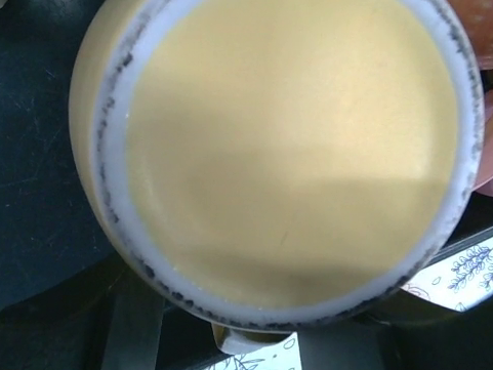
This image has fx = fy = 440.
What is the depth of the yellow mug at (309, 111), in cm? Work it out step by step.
Physical size ≈ 6.5 cm
Endpoints: (86, 192), (472, 53)
Size in the image = sqrt((472 - 86)^2 + (192 - 53)^2) = 410 px
Distance from the camera = focal length * physical size / size in the image = 440 * 6.5 / 410 = 7.0 cm
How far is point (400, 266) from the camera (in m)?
0.075
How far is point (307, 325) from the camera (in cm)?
7.6
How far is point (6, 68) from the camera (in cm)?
14.5
